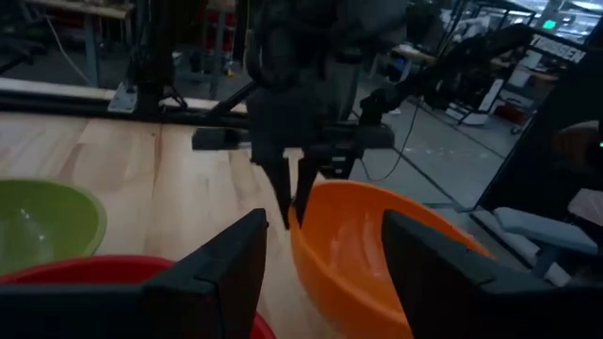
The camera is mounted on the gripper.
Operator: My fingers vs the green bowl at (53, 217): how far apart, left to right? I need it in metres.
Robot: Around 0.293 metres left.
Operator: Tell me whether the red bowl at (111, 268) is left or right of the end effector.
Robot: Left for the red bowl at (111, 268).
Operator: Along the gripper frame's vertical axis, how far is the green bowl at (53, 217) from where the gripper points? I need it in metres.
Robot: Go 0.108 metres down.
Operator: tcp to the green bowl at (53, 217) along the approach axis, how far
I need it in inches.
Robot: About 8.1 inches.
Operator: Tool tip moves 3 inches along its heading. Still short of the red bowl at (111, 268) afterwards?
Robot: Yes
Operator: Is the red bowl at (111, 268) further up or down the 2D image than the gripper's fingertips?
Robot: The red bowl at (111, 268) is further down in the 2D image.
